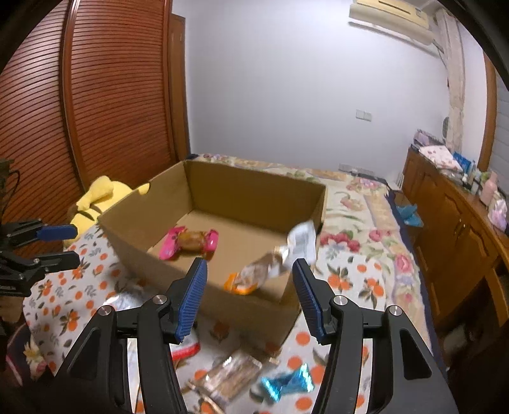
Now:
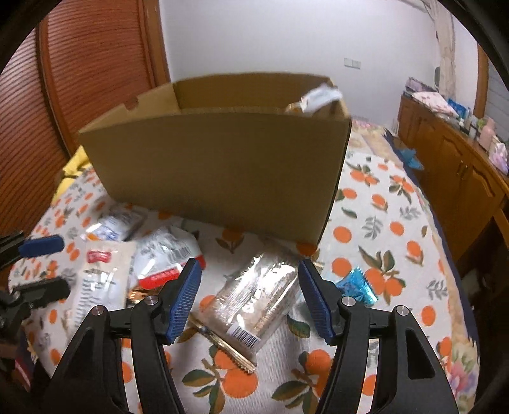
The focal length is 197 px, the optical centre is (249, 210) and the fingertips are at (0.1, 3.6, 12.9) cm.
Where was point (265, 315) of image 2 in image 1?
[235, 390]
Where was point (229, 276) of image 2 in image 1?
[216, 359]
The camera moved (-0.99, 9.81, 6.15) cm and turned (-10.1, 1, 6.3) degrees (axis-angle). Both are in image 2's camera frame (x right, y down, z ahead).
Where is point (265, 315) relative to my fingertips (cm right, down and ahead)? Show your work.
In image 1: (235, 390)
Lens distortion: too large to triangulate
Depth ≈ 11.9 cm
Right of the camera ≈ 1.1 cm
Down from the camera ≈ 7.1 cm
From the fingertips = (right, down, depth) − fingertips = (1.1, 7.1, 11.9) − (0.1, 3.6, 12.9) = (1.0, 3.5, -1.0) cm
If I closed now, would that point be between the fingertips? no
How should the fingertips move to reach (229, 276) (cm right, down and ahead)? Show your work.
In image 1: (216, 359)
Lens distortion: too large to triangulate
Depth ≈ 16.0 cm
Right of the camera ≈ -1.6 cm
Down from the camera ≈ 5.6 cm
From the fingertips = (right, down, depth) − fingertips = (-1.6, 5.6, 16.0) − (0.1, 3.6, 12.9) = (-1.7, 2.0, 3.1) cm
If I closed now, would that point be between the fingertips? no
